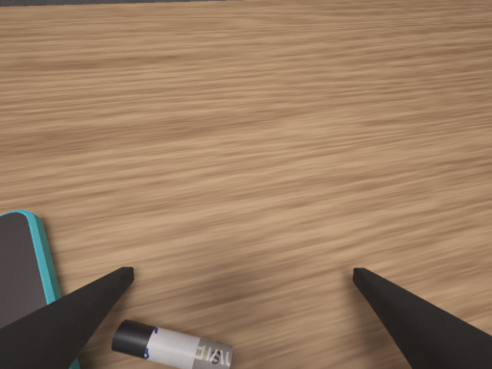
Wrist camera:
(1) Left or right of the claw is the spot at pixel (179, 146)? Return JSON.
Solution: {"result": "left"}
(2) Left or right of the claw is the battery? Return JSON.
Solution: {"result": "left"}
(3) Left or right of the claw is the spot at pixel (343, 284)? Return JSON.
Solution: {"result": "right"}
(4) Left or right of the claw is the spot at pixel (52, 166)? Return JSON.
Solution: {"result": "left"}
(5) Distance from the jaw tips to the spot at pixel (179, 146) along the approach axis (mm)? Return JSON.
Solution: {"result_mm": 53}
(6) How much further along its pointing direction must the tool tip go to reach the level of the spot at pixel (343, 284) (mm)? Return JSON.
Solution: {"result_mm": 7}
